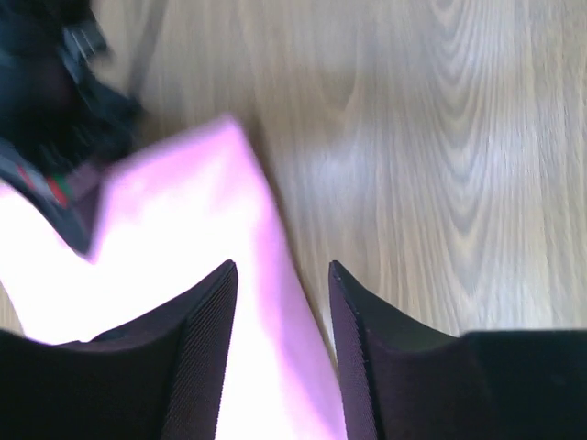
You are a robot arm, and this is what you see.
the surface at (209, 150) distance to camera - 22.3 cm
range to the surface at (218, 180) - 22.7 cm
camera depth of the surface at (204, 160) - 22.4 cm
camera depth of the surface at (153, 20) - 25.7 cm
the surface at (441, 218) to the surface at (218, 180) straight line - 14.0 cm
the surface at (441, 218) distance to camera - 21.8 cm
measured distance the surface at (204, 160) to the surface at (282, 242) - 7.2 cm
